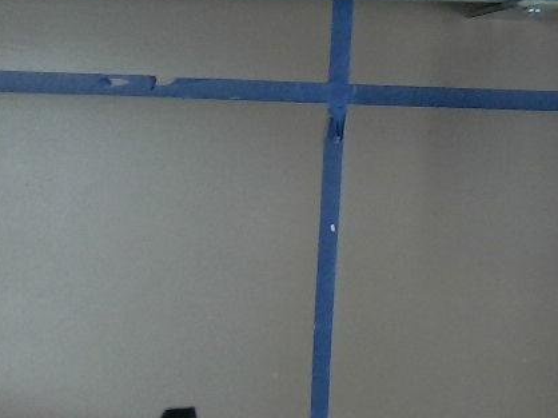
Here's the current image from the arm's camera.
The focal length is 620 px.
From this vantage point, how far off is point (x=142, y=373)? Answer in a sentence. That's 0.340 m.
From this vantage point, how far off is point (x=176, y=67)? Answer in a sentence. That's 0.300 m.
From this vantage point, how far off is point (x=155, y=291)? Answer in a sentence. That's 0.329 m.
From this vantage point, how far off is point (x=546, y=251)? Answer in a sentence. That's 0.320 m.
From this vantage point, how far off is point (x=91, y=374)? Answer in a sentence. That's 0.340 m.
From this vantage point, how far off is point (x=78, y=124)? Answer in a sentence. That's 0.308 m.
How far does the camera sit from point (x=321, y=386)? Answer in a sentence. I'd estimate 0.341 m.
